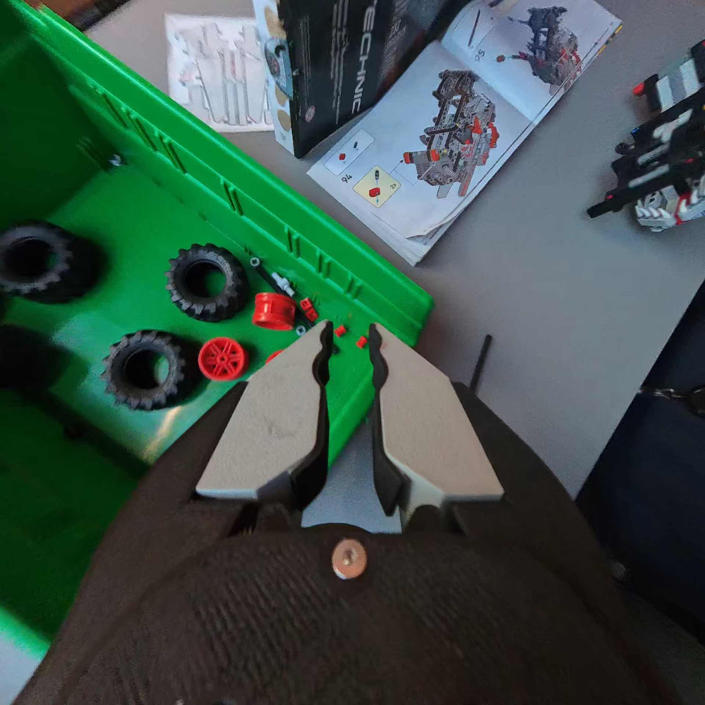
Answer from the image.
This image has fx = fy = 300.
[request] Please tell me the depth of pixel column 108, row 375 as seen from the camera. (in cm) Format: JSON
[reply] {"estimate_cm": 19.3}
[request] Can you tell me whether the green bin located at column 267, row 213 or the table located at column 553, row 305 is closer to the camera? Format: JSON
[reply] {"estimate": "green bin"}
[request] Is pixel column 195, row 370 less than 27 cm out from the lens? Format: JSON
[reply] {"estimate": true}
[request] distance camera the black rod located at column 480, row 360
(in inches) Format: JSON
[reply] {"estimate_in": 10.2}
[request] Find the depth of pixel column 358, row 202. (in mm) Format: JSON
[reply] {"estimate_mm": 261}
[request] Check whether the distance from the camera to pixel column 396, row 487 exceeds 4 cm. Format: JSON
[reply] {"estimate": true}
